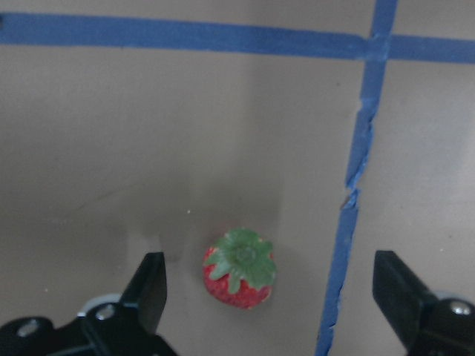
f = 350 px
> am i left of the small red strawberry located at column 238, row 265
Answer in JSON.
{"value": false}
